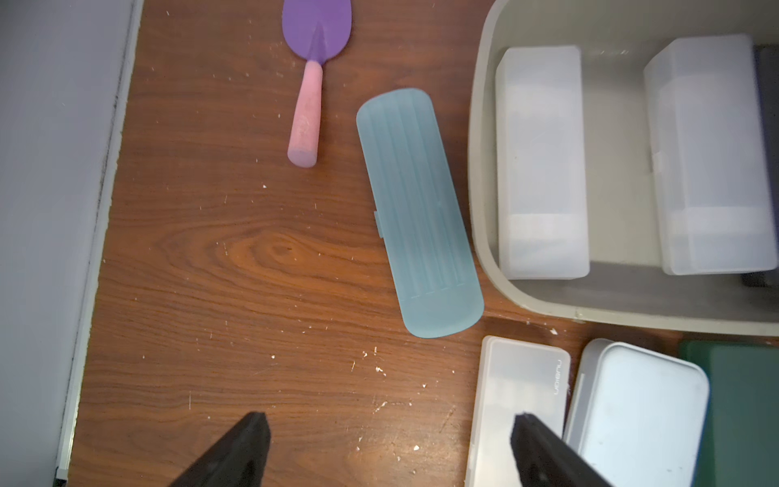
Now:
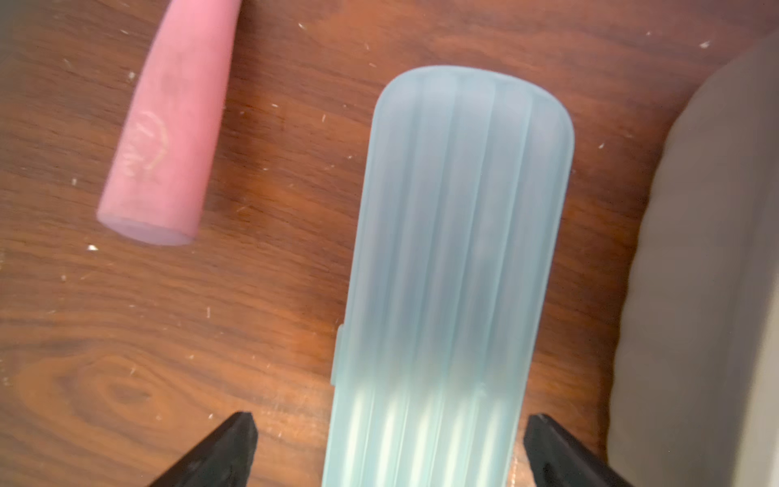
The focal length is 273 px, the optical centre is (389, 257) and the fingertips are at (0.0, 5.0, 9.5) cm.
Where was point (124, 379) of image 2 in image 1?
[279, 243]
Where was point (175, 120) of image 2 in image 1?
[310, 118]
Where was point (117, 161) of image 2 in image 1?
[294, 131]
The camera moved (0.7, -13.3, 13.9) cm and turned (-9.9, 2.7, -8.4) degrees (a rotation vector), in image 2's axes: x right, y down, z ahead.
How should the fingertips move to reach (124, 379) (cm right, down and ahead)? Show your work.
In image 1: (279, 243)
Lens distortion: small
With the camera's turn undone = (279, 243) rotated by (9.9, -2.7, 8.4) degrees = (267, 176)
Disparity in y = 176 - 379 = -203 px
Pixels from centre = 176 - 257 = -81 px
Depth = (focal length * move down - pixels from centre * move ahead) / disparity = (273 * (-13.3) - (-81) * 13.9) / (-203) = (-3630.9 - (-1125.9)) / (-203) = -2505 / (-203) = 12.3 cm
Right of the camera ≈ -12.0 cm
Down from the camera ≈ 5.1 cm
Offset = (right, down, depth) - fingertips = (-12.0, 5.1, 12.3) - (0.0, 5.0, 9.5) = (-12.0, 0.1, 2.8) cm
Between the fingers? no
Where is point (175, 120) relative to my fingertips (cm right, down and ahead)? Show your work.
In image 1: (310, 118)
Lens distortion: small
With the camera's turn undone = (310, 118) rotated by (9.9, -2.7, 8.4) degrees = (313, 37)
Disparity in x = 313 - 175 = 138 px
Pixels from centre = 313 - 389 = -76 px
Depth = (focal length * move right - pixels from centre * move ahead) / disparity = (273 * 0.7 - (-76) * 13.9) / 138 = (191.1 - (-1056.4)) / 138 = 1247.5 / 138 = 9.0 cm
Right of the camera ≈ -7.1 cm
Down from the camera ≈ -4.3 cm
Offset = (right, down, depth) - fingertips = (-7.1, -4.3, 9.0) - (0.0, 5.0, 9.5) = (-7.1, -9.3, -0.5) cm
Between the fingers? no
